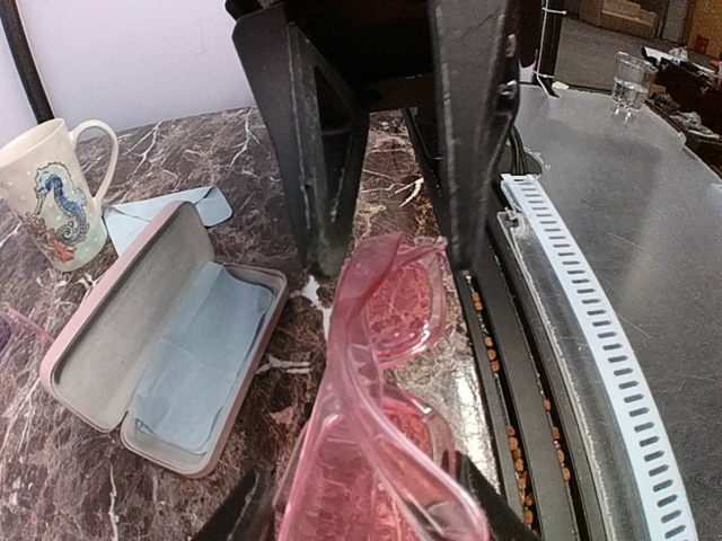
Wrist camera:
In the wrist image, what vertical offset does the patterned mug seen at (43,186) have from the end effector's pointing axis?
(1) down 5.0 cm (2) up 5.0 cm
2

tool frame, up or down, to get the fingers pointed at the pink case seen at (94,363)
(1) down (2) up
1

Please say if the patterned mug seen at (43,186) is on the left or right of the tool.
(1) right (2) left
2

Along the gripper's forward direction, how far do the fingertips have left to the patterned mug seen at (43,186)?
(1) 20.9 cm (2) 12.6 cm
1

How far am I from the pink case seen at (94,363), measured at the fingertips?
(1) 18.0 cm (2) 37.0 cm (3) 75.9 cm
1

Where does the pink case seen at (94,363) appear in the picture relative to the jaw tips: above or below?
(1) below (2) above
2

